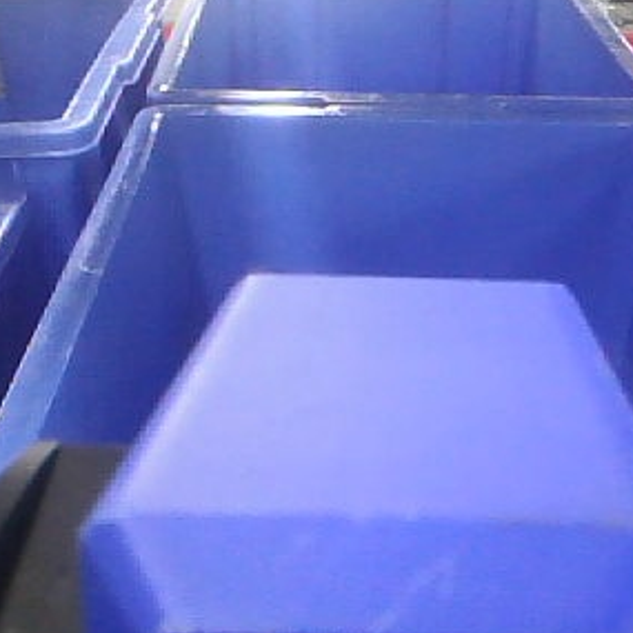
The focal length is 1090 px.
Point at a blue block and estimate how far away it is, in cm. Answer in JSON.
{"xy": [398, 558], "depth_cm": 7.2}
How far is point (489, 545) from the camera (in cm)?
7.3
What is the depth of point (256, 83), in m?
1.103
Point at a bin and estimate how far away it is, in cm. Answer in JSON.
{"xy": [340, 25], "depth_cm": 109.3}
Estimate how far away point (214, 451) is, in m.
0.084
